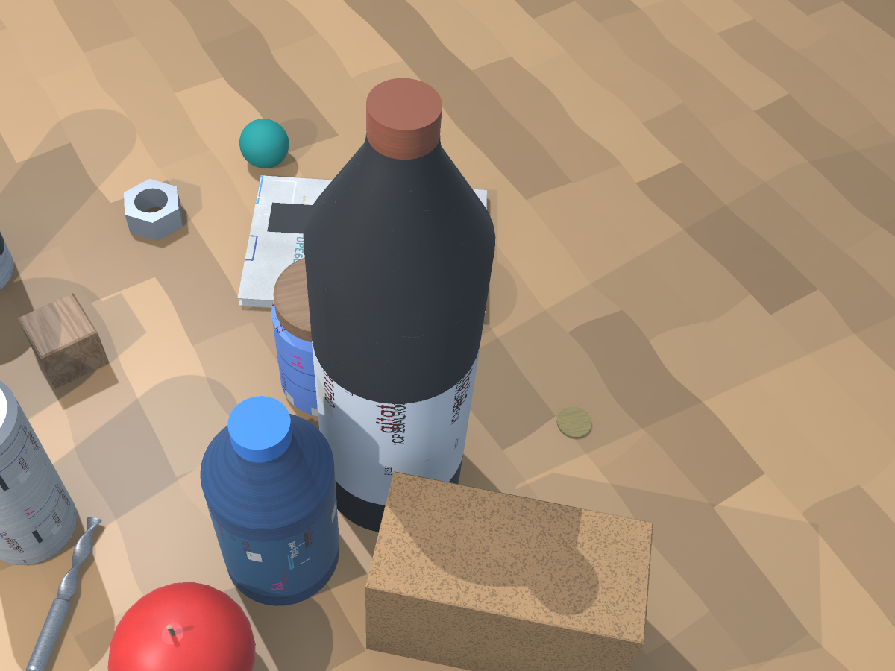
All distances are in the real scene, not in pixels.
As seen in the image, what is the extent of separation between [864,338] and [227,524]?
1.582 ft

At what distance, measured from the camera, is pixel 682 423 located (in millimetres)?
684

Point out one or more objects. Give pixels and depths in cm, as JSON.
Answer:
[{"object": "ball", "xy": [264, 143], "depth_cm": 76.7}, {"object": "bottle", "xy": [273, 502], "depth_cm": 50.2}]

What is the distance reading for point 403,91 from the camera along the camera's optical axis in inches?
15.77

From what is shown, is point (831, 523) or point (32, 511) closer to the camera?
point (32, 511)

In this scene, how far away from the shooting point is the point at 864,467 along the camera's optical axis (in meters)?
0.673

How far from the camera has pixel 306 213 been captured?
0.760 meters

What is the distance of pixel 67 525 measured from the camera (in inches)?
23.52

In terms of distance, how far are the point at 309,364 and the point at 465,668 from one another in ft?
0.659

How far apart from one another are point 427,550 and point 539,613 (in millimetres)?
65

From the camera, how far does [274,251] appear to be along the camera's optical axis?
73.7cm

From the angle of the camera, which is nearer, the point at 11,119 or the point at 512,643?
the point at 512,643

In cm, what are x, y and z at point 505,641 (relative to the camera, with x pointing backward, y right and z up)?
(-52.9, 3.0, -16.1)

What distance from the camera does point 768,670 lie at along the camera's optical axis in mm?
590

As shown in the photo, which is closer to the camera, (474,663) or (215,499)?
(215,499)

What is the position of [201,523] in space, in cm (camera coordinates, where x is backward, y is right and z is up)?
(-62.2, -15.2, -11.6)

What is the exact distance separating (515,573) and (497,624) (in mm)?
27

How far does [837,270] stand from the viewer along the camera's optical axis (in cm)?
77.2
